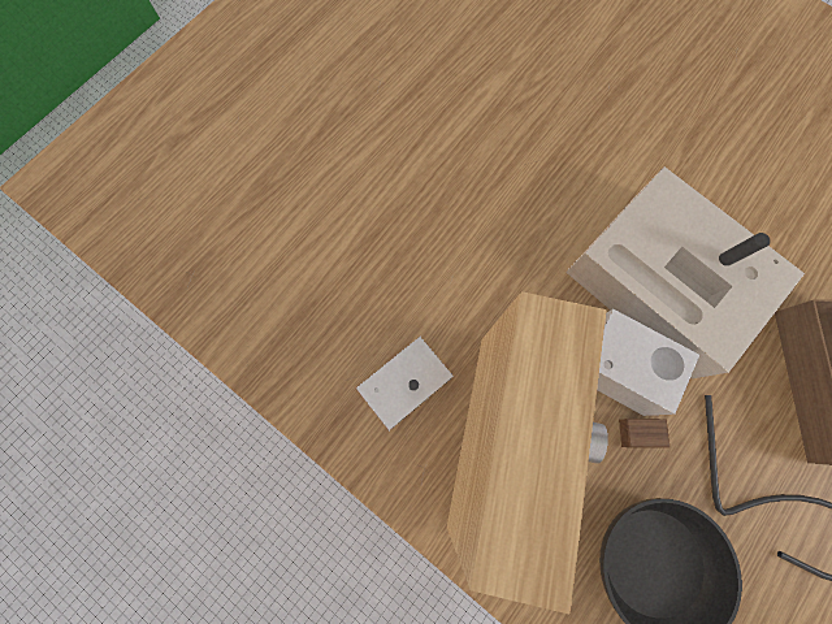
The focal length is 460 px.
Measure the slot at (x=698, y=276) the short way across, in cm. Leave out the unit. 2.7
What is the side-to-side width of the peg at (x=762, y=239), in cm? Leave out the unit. 1.2
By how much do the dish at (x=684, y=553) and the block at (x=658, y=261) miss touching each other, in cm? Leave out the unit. 10.7
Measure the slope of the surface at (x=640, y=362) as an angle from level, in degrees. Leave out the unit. 0
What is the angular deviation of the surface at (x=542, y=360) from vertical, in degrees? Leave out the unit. 90
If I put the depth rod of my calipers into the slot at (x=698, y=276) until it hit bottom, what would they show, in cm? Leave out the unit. 2.7
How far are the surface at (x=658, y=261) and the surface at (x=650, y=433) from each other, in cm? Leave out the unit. 14.5
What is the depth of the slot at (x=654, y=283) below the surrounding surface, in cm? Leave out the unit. 0.7
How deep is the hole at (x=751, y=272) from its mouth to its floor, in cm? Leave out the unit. 0.4
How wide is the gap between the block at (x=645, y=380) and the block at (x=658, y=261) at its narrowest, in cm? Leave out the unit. 0.4
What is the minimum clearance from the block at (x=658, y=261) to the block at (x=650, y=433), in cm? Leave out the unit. 5.1
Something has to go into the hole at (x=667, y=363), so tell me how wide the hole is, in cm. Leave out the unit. 2.7
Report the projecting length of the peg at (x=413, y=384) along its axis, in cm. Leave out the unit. 1.0
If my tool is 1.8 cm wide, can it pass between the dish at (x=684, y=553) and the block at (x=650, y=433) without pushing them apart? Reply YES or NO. YES
